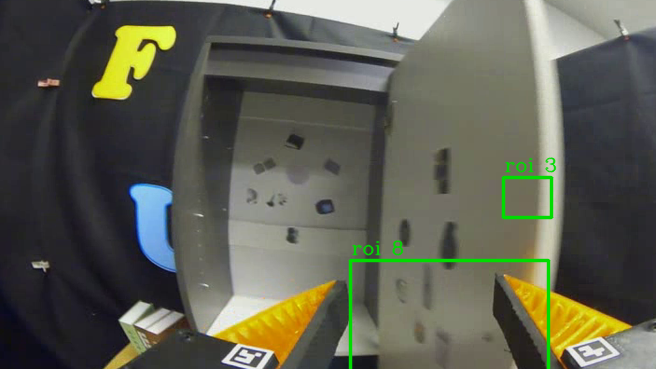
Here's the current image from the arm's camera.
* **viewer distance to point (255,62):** 529 mm.
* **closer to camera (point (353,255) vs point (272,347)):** Point (272,347).
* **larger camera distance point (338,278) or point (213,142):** Point (338,278).
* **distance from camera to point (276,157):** 764 mm.
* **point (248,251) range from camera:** 748 mm.
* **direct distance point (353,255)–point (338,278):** 80 mm.
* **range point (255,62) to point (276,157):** 294 mm.
